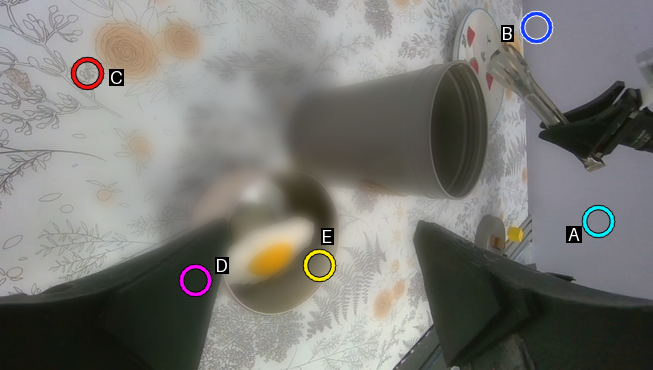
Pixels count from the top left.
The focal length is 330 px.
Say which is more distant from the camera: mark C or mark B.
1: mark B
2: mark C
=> 1
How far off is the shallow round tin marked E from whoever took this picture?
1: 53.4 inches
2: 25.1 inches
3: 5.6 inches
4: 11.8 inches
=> 4
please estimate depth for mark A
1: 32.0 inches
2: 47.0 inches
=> 1
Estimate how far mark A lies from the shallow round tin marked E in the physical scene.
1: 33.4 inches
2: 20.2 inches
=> 1
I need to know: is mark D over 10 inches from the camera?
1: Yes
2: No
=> 2
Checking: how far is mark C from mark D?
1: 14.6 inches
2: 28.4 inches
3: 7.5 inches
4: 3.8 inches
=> 3
